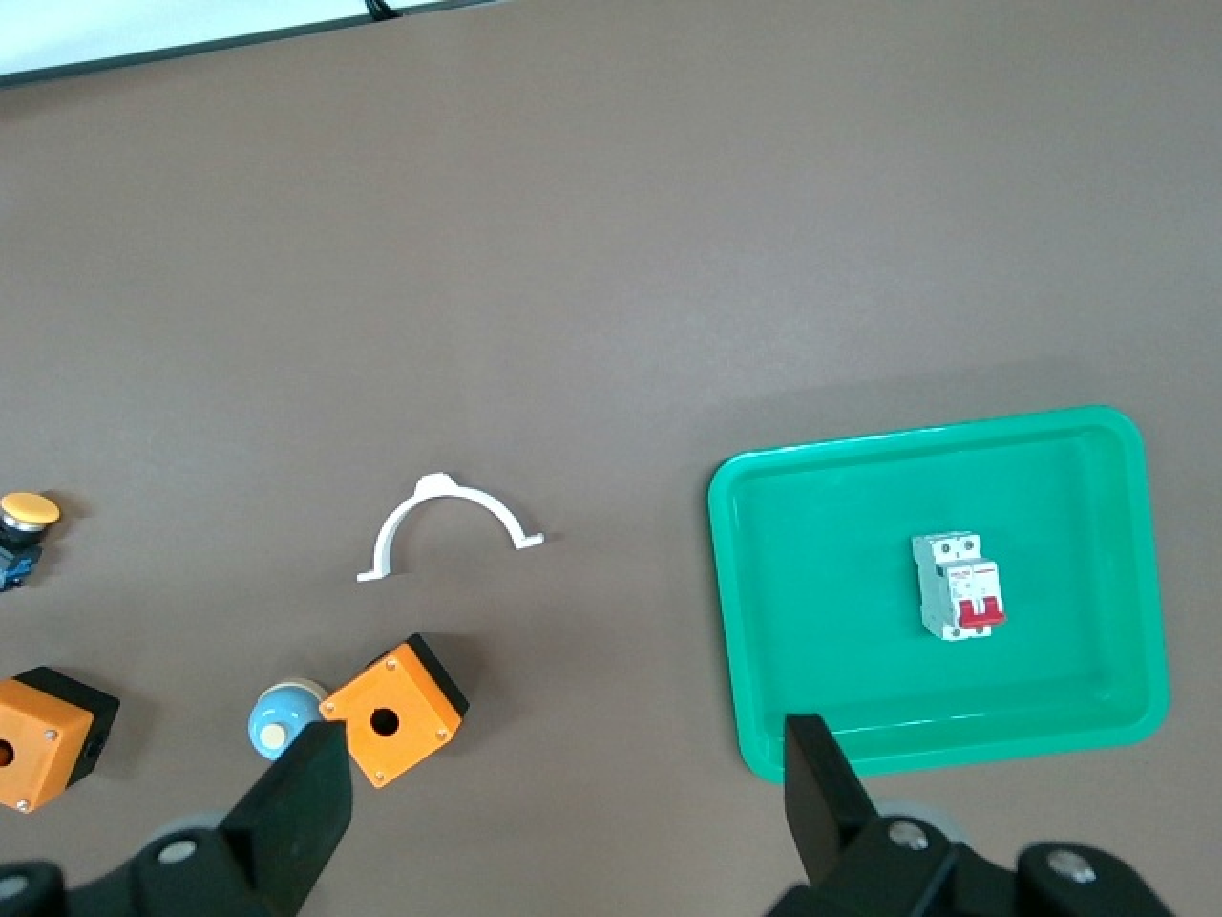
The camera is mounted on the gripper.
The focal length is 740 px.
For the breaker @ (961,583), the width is six centimetres.
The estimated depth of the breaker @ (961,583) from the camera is fifty-three centimetres.
